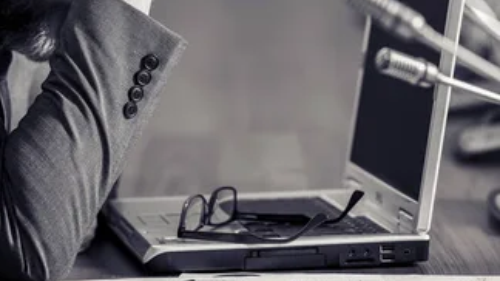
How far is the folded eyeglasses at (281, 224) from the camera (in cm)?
285.2
